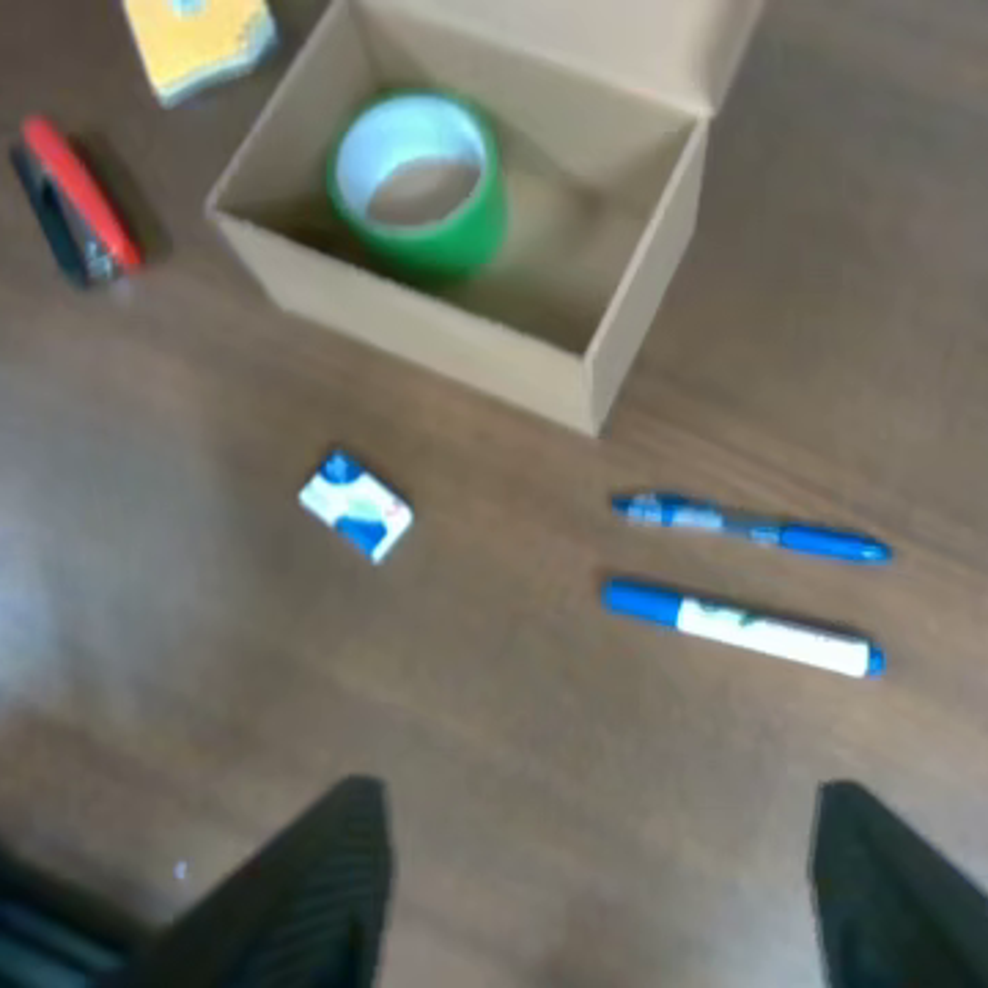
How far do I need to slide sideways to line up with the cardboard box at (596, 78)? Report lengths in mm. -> Left 6 mm
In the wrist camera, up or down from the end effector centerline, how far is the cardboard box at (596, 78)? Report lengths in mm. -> Up 75 mm
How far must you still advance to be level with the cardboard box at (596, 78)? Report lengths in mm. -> Approximately 384 mm
